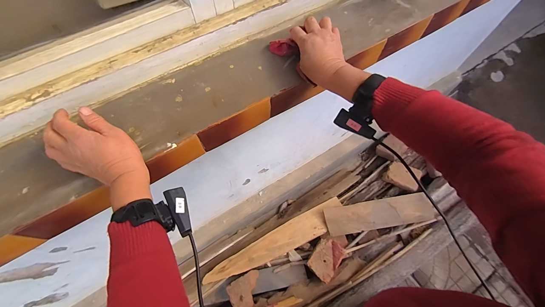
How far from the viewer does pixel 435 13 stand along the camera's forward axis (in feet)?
1.884

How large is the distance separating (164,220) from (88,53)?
0.312 metres

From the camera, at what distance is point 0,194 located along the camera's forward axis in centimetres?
38.2

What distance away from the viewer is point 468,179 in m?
0.302

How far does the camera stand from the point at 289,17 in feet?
1.796

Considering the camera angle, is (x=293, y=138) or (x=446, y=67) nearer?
(x=293, y=138)

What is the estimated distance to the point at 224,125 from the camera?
0.452 meters

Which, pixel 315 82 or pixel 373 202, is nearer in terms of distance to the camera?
pixel 315 82

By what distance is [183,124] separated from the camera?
1.427ft

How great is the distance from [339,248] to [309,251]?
13.3 centimetres

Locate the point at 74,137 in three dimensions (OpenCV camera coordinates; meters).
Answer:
(-0.269, -0.021, 0.339)

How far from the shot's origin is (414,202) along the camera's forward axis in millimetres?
1159

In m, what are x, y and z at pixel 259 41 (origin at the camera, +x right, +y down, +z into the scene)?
(-0.028, -0.234, 0.523)

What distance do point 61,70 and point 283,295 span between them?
1040 millimetres

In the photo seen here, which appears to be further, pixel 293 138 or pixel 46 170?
pixel 293 138

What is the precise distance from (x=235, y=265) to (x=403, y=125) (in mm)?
948

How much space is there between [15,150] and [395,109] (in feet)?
1.996

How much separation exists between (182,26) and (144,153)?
0.803ft

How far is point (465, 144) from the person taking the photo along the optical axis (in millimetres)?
301

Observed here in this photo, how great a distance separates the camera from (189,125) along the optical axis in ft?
1.425

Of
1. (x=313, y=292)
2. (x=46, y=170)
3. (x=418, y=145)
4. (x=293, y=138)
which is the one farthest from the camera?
(x=313, y=292)

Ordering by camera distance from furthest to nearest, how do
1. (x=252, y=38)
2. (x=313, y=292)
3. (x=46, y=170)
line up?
(x=313, y=292)
(x=252, y=38)
(x=46, y=170)

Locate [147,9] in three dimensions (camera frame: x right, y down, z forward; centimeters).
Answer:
(-21.4, -24.6, 42.9)
